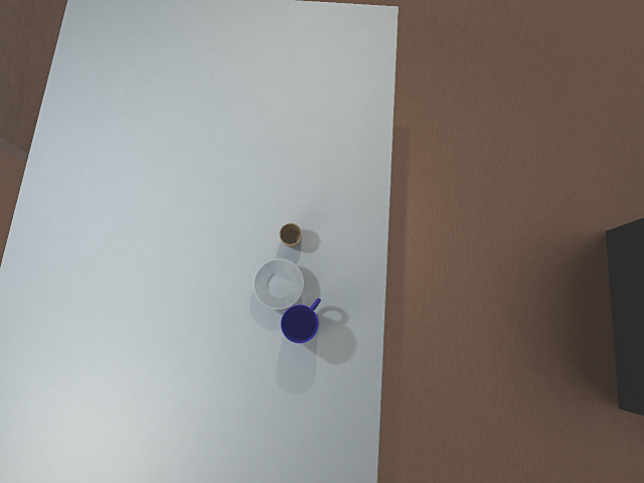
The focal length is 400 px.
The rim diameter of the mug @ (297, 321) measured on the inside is 8.0 centimeters.
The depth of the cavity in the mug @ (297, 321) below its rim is 7.7 centimeters.
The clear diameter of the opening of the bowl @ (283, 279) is 11.2 centimeters.
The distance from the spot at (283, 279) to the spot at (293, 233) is 11.6 centimeters.
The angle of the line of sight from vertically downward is 12°.
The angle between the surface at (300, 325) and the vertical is 90°.
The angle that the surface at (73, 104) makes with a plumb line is 90°.
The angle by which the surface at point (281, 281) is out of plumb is 90°.
